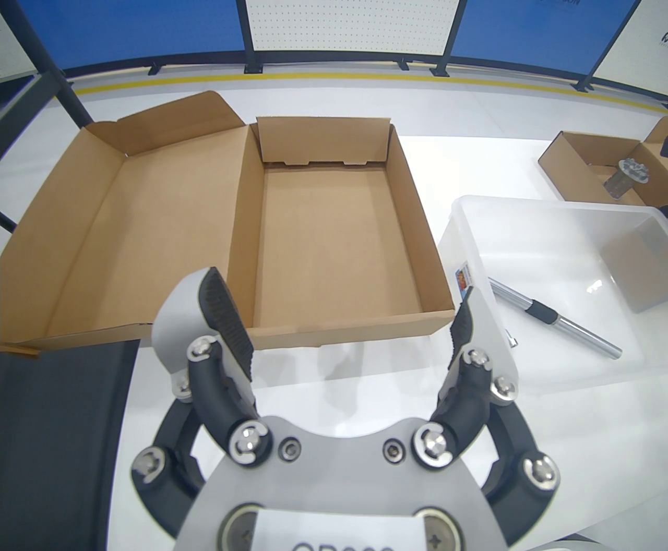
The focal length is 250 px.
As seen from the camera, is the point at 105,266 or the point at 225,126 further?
the point at 225,126

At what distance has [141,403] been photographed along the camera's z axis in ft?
0.786

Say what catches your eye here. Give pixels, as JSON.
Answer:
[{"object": "black band", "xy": [553, 319]}, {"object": "clear plastic bin", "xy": [553, 282]}]

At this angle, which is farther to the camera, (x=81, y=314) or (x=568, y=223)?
(x=568, y=223)

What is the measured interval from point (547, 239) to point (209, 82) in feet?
6.189

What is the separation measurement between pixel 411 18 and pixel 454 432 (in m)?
2.144

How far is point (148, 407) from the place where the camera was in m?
0.239

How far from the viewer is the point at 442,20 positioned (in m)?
1.421

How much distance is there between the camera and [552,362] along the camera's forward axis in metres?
0.282

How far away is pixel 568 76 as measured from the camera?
1616 mm

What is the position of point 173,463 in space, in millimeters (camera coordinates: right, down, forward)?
(-45, 53, 67)

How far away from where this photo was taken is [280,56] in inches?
59.07

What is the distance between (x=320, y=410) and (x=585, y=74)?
285.3 centimetres

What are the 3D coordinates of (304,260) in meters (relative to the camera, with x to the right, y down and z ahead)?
(-0.033, -0.022, 0.316)

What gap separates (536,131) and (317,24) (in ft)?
4.676

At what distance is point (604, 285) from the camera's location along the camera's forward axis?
0.328 meters

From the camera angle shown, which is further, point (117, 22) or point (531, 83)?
point (531, 83)

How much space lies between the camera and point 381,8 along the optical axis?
4.428 ft
